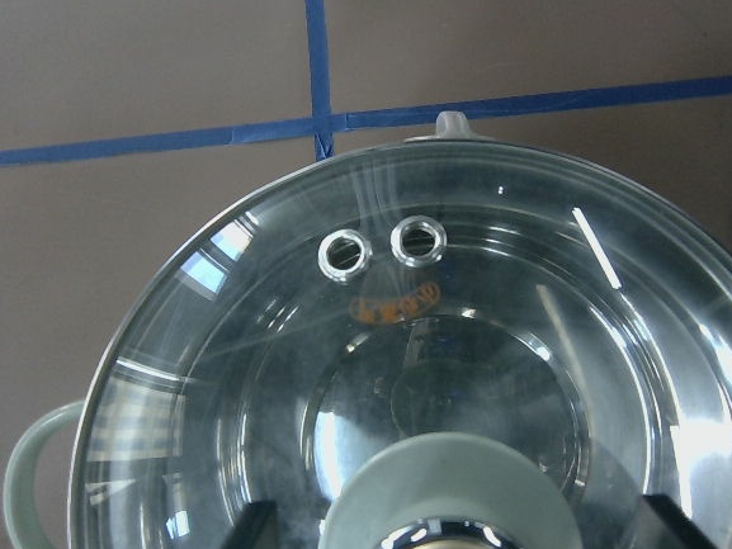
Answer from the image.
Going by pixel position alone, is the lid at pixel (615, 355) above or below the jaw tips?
In the photo, the lid at pixel (615, 355) is above the jaw tips.

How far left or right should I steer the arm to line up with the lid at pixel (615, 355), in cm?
7.3 centimetres right to line up with the lid at pixel (615, 355).

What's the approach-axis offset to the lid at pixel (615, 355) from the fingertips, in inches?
About 3.4 inches.

